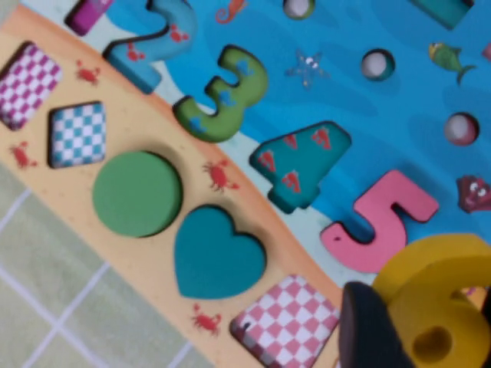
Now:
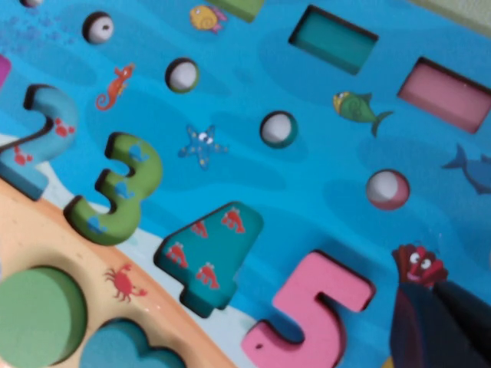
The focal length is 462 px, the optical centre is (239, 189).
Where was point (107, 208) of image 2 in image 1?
[212, 111]
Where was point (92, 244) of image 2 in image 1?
[195, 139]
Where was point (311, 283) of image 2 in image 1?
[389, 194]
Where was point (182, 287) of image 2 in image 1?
[271, 186]
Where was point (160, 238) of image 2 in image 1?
[258, 143]
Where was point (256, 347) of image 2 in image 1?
[335, 239]
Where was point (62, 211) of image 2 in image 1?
[171, 107]
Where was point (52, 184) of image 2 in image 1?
[165, 81]
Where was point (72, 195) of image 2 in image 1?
[182, 94]
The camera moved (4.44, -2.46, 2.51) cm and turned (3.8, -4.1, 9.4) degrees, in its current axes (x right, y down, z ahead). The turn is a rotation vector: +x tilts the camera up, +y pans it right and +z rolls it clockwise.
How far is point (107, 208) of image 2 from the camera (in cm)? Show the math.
Same point in image 1: (212, 111)
Lens distortion: small
With the camera's turn undone = (212, 111) rotated by (-3.8, 4.1, -9.4) degrees = (235, 145)
Parallax in x = 235 - 107 = 128 px
Pixels from centre = 235 - 239 = -4 px
Depth = (focal length · move right - pixels from centre · move ahead) / parallax = (462 · 4.44 - (-4) · 2.51) / 128 = (2051.28 - (-10.04)) / 128 = 2061.32 / 128 = 16.1 cm
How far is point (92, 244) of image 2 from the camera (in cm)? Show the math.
Same point in image 1: (195, 139)
Lens distortion: small
With the camera's turn undone = (195, 139) rotated by (-3.8, 4.1, -9.4) degrees = (223, 175)
Parallax in x = 223 - 92 = 131 px
Pixels from centre = 223 - 239 = -16 px
Depth = (focal length · move right - pixels from centre · move ahead) / parallax = (462 · 4.44 - (-16) · 2.51) / 131 = (2051.28 - (-40.16)) / 131 = 2091.44 / 131 = 16.0 cm
